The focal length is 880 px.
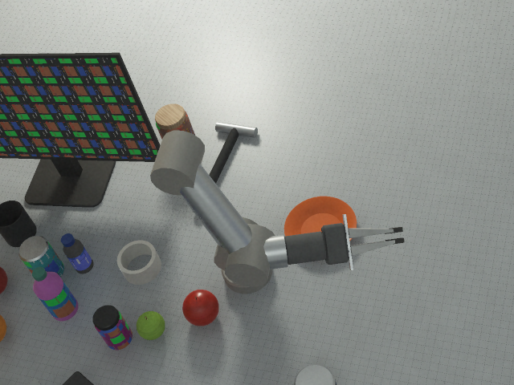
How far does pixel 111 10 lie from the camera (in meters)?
2.714

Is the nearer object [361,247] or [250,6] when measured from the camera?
[361,247]

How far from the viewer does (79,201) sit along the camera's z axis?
2.244 m

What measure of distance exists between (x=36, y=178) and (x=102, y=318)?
58.4 cm

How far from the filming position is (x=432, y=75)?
2.281 meters

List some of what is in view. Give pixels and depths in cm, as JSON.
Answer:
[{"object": "monitor", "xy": [71, 123], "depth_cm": 209.7}, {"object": "bottle", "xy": [76, 253], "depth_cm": 205.3}]

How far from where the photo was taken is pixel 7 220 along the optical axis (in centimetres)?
222.9

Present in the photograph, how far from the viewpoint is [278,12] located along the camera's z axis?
2.552m

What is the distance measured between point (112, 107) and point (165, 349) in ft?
1.853

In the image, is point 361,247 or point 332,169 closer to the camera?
point 361,247

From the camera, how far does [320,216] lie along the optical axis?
2072 millimetres

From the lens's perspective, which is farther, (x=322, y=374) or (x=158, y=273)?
(x=158, y=273)

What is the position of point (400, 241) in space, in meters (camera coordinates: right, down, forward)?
(0.288, 0.098, 1.763)

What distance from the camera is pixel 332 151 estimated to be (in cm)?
219.3

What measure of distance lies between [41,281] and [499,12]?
1.393 metres

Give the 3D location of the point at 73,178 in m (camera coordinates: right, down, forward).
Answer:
(-0.481, -0.037, 2.298)

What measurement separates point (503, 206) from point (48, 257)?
1.059m

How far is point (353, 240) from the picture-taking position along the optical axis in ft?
6.623
